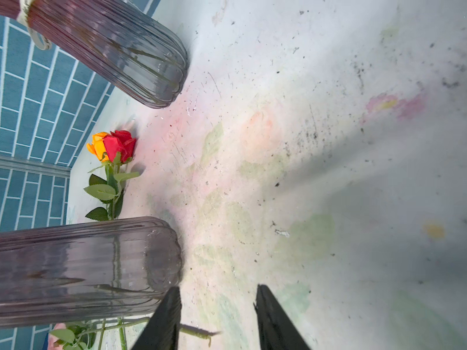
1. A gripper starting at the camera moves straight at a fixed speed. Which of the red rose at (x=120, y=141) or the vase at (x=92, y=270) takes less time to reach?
the vase
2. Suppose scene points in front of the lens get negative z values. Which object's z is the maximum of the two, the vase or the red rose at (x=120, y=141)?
the vase
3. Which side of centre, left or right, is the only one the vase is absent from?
right
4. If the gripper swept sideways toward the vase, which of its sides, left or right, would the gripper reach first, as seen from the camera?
right
